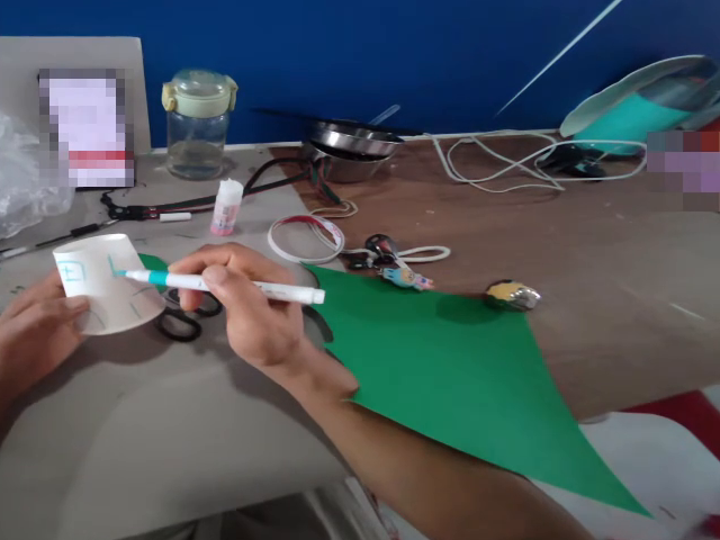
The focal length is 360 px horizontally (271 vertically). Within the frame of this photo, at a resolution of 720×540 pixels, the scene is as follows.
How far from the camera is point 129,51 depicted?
0.896 feet

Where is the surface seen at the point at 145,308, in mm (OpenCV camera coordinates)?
(-139, 39, 218)

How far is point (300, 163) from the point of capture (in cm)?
50.6

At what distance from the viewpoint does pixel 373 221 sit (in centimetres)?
48.8

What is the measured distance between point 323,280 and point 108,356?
0.229m

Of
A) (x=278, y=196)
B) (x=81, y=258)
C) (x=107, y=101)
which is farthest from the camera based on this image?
(x=278, y=196)

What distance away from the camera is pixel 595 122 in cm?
77.5

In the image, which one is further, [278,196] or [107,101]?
[278,196]

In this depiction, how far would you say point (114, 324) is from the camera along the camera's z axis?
0.205 m

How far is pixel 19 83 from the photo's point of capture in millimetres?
234

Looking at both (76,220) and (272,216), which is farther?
(272,216)

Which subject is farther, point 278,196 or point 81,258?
point 278,196

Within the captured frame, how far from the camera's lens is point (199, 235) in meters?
0.366

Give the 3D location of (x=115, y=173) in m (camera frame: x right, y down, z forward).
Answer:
(-0.263, -0.143, 0.330)

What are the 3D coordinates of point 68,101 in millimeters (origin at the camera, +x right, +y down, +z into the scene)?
(-282, -228, 266)

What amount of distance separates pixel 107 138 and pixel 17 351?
306mm

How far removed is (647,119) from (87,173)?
0.858m

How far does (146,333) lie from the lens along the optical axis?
287 millimetres

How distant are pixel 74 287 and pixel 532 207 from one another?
0.604m

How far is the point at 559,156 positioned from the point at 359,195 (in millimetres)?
382

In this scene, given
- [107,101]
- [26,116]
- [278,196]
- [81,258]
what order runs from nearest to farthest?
[81,258] < [26,116] < [107,101] < [278,196]

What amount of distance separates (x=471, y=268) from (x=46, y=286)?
17.29 inches

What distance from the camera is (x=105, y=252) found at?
0.190 m
